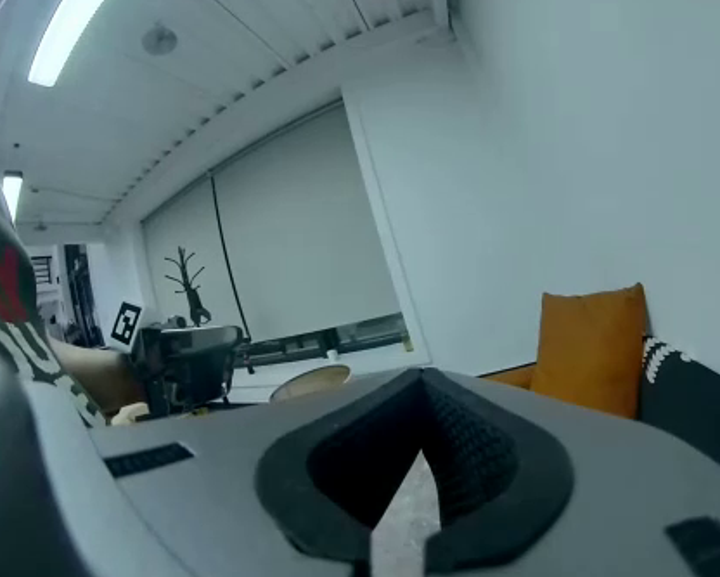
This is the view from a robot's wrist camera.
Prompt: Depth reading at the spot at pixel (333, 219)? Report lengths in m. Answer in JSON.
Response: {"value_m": 2.00}

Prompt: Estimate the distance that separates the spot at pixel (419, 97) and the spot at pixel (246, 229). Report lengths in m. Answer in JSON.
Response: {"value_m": 1.88}

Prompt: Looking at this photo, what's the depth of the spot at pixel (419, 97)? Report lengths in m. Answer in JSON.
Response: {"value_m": 1.47}

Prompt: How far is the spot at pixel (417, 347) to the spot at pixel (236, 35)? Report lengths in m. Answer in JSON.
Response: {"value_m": 2.52}

